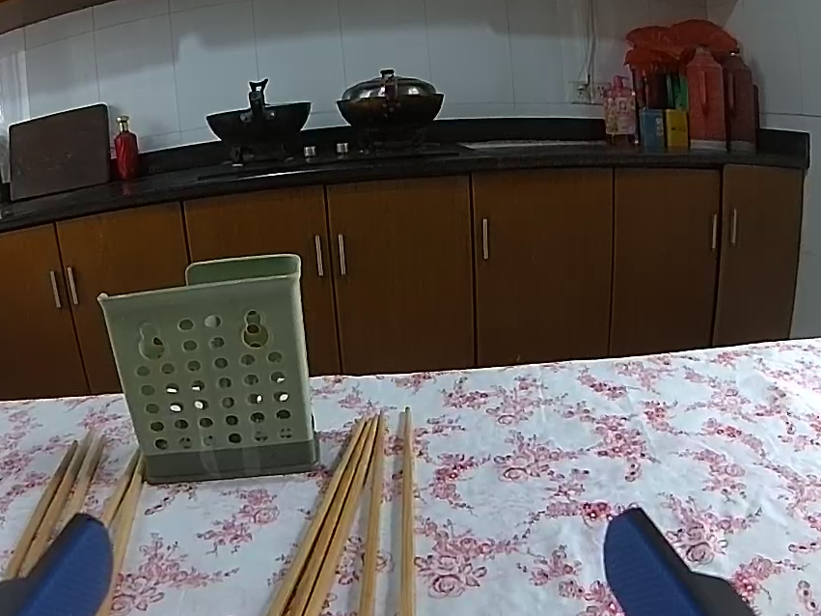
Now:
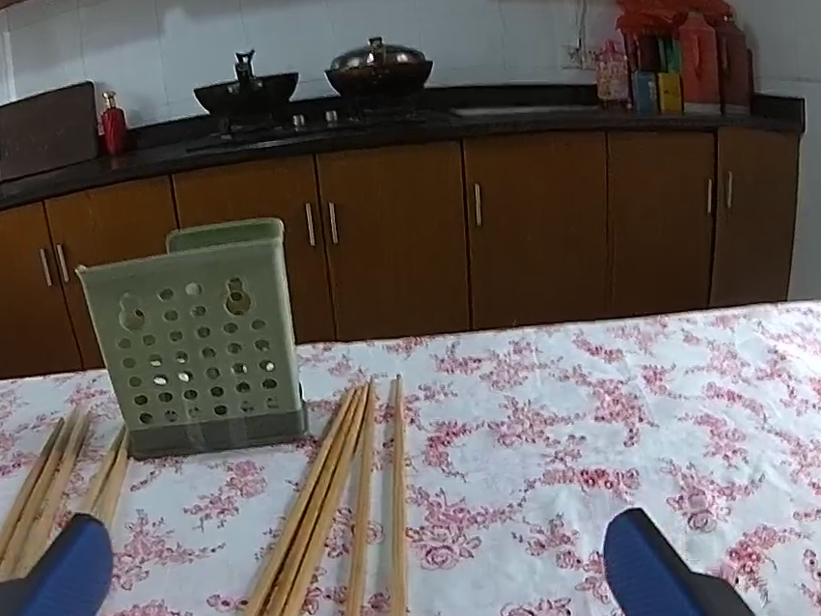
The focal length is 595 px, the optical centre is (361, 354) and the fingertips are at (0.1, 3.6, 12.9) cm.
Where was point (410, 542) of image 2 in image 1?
[418, 571]
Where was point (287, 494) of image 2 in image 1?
[300, 522]
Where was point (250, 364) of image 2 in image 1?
[265, 395]
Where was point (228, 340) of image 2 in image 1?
[244, 371]
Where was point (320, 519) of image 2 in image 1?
[331, 547]
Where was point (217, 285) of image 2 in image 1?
[235, 318]
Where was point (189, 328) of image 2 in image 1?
[207, 359]
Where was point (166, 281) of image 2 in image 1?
[186, 312]
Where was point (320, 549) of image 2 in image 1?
[331, 576]
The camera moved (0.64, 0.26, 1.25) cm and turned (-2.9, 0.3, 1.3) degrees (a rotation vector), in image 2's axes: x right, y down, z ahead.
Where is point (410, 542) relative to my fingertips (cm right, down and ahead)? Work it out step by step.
In image 1: (418, 571)
Lens distortion: small
Without the rotation = (418, 571) rotated by (2.9, -0.3, -1.3) degrees = (418, 536)
Disparity in x = 418 - 410 = 8 px, too small to triangulate
Depth by eye: about 30.6 cm
Right of the camera: about 2.6 cm
Down from the camera: about 10.0 cm
From the fingertips = (right, down, depth) - fingertips = (2.6, 10.0, 30.6) - (0.1, 3.6, 12.9) = (2.5, 6.4, 17.7) cm
Is that point where the fingertips would close? no
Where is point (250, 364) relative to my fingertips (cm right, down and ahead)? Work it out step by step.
In image 1: (265, 395)
Lens distortion: small
Without the rotation = (265, 395) rotated by (2.9, -0.3, -1.3) degrees = (263, 367)
Disparity in x = 263 - 250 = 13 px
Pixels from centre = 263 - 361 = -98 px
Depth = (focal length * move right - pixels from centre * move ahead) / disparity = (595 * 0.64 - (-98) * 1.25) / 13 = (380.8 - (-122.5)) / 13 = 503.3 / 13 = 38.7 cm
Right of the camera = (x - centre x) * depth / focal length = (250 - 361) * 38.7 / 595 = -7.2 cm
Down from the camera = (y - centre y) * depth / focal length = (364 - 354) * 38.7 / 595 = 0.7 cm
From the fingertips = (right, down, depth) - fingertips = (-7.2, 0.7, 38.7) - (0.1, 3.6, 12.9) = (-7.3, -2.9, 25.8) cm
Is that point where the fingertips would close? no
